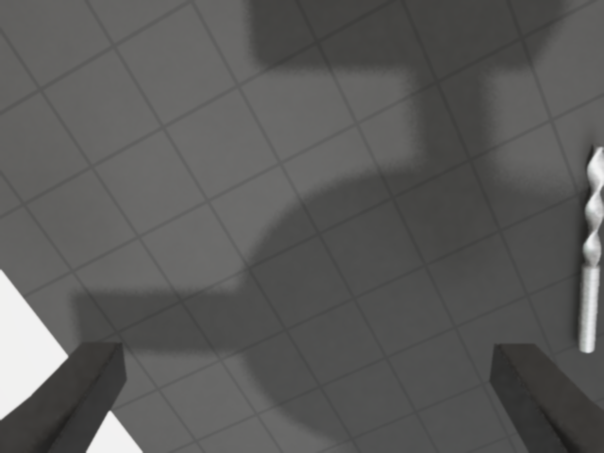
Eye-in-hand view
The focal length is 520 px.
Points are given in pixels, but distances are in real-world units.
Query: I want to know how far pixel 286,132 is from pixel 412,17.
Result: 3.6 cm.
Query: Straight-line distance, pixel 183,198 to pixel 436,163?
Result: 6.0 cm.
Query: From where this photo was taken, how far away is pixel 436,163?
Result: 12.0 cm.
